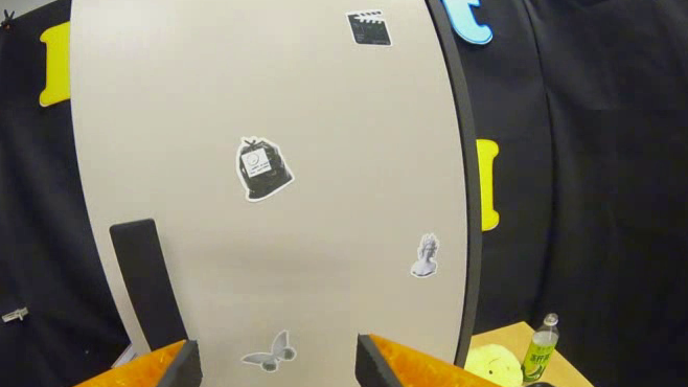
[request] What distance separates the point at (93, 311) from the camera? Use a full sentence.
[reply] Relative to the camera, the point at (93, 311) sits at a depth of 0.680 m.
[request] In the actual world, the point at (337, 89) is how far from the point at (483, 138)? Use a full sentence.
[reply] The straight-line distance between the point at (337, 89) and the point at (483, 138) is 0.710 m.
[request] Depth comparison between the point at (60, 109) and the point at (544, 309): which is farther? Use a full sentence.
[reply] Between the point at (60, 109) and the point at (544, 309), the object deeper in the scene is the point at (544, 309).
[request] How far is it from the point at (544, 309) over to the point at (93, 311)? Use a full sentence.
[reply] The distance from the point at (544, 309) to the point at (93, 311) is 1.406 m.
